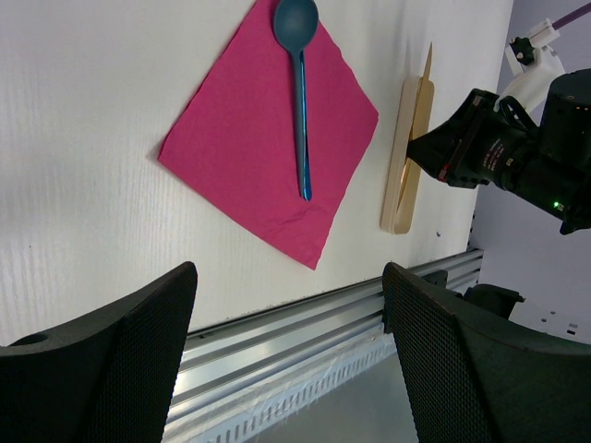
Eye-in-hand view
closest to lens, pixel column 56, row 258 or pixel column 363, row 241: Pixel column 56, row 258.
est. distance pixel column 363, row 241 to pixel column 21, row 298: 34.8 centimetres.
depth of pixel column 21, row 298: 21.3 centimetres.
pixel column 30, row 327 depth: 21.8 centimetres.
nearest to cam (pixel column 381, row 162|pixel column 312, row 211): Pixel column 312, row 211.
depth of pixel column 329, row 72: 35.0 centimetres.
